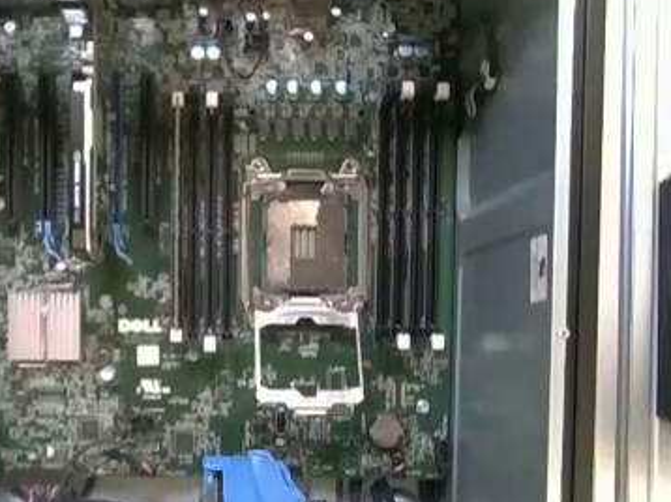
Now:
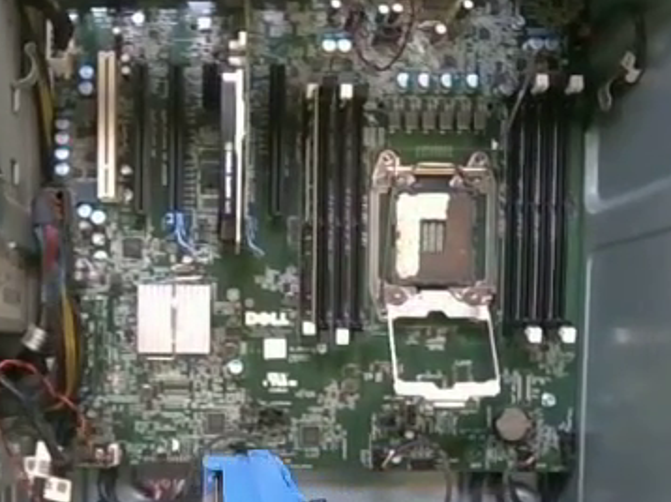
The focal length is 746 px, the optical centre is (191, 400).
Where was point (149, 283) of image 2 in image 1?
[21, 291]
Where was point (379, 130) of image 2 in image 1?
[250, 137]
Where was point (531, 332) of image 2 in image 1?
[400, 339]
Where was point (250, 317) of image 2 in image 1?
[122, 324]
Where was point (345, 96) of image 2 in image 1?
[212, 104]
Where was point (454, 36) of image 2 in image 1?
[325, 43]
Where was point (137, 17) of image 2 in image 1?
[9, 26]
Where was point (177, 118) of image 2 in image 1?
[47, 127]
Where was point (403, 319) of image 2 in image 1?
[274, 326]
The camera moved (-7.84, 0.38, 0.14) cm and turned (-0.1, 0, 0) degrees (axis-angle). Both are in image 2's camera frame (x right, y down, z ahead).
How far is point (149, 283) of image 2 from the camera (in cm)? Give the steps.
In image 1: (21, 291)
Lens distortion: small
With the camera's turn undone = (21, 291) rotated by (0.1, 0, 0) degrees = (21, 290)
Shift in x = 21 - 149 = -128 px
Pixels from centre = 21 - 191 = -170 px
Depth = (focal length · move right - pixels from centre · move ahead) / shift = (746 · (-7.84) - (-170) · 0.14) / (-128) = (-5848.64 - (-23.8)) / (-128) = -5824.84 / (-128) = 45.5 cm
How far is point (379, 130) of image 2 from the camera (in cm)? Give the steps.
In image 1: (250, 137)
Lens distortion: small
With the camera's turn undone = (250, 137) rotated by (0.1, 0, 0) degrees = (250, 136)
Shift in x = 250 - 379 = -129 px
Pixels from centre = 250 - 191 = 59 px
Depth = (focal length · move right - pixels from centre · move ahead) / shift = (746 · (-7.84) - 59 · 0.14) / (-129) = (-5848.64 - 8.26) / (-129) = -5856.9 / (-129) = 45.4 cm
